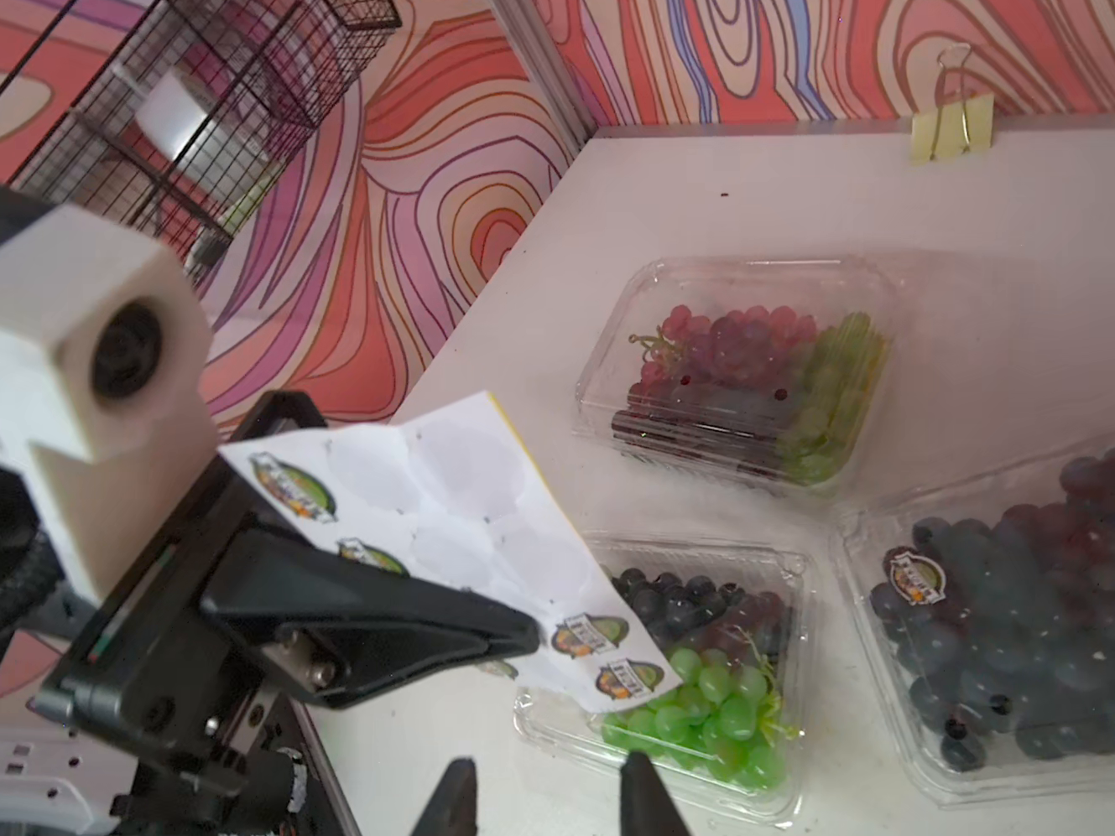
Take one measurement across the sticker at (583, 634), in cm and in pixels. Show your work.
Actual size ~ 2.0 cm
Endpoints: (551, 641), (628, 626)
Size in pixels = sqrt((628 - 551)**2 + (641 - 626)**2) = 78 px
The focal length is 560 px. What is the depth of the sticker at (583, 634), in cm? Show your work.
Depth = focal length * actual size / size in pixels = 560 * 2.0 / 78 = 14.4 cm
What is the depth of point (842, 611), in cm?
34.1
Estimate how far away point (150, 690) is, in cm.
13.7
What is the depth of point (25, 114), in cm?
47.8
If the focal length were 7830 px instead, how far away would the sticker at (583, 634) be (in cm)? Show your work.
Depth = focal length * actual size / size in pixels = 7830 * 2.0 / 78 = 200.8 cm
